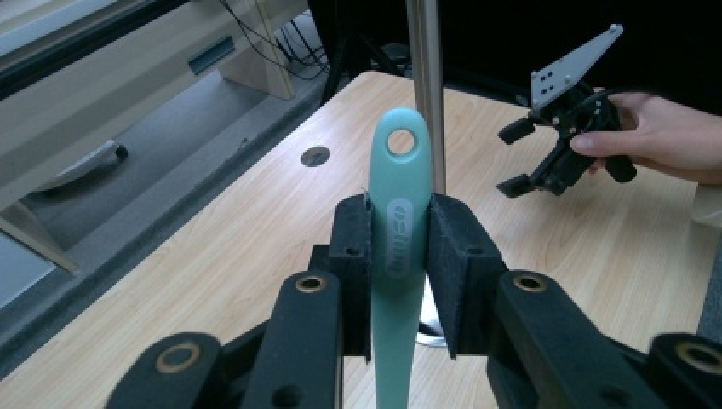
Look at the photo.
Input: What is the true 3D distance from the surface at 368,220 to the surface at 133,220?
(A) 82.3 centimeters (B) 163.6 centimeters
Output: B
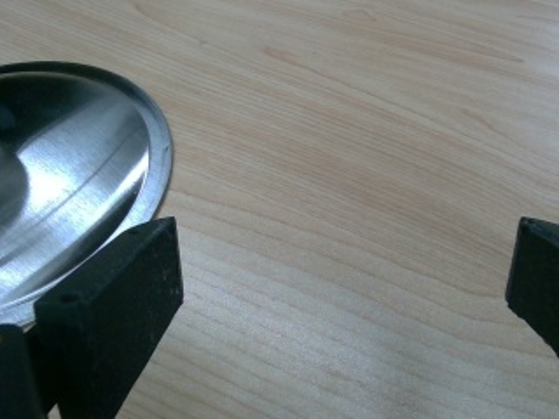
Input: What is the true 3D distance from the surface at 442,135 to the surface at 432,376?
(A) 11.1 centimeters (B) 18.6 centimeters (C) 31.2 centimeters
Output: A
